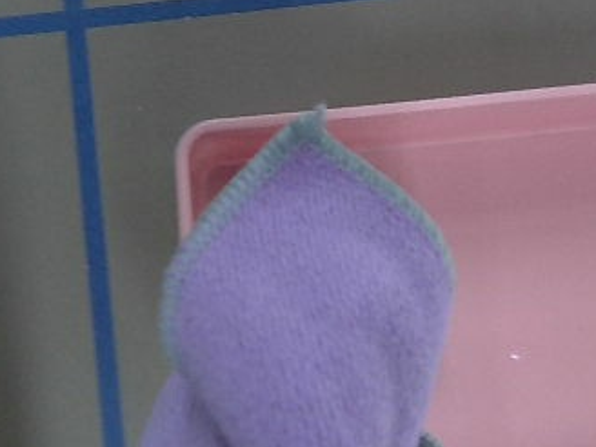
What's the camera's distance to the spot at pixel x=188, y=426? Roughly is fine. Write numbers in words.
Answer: Nineteen centimetres.
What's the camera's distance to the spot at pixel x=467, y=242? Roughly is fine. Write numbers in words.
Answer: Forty-four centimetres.
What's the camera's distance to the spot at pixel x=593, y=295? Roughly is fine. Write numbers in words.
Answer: Forty-five centimetres.
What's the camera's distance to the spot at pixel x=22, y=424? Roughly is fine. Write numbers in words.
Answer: Forty-two centimetres.
